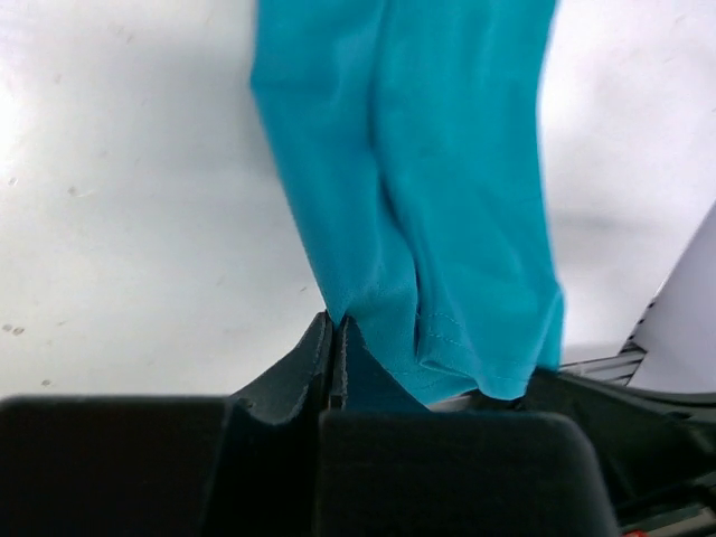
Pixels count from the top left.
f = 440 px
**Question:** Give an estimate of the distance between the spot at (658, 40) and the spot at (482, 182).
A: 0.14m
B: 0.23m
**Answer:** B

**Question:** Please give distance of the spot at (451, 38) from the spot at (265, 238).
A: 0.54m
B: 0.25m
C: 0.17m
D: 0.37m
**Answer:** C

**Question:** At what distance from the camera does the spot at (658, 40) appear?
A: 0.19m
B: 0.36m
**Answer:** B

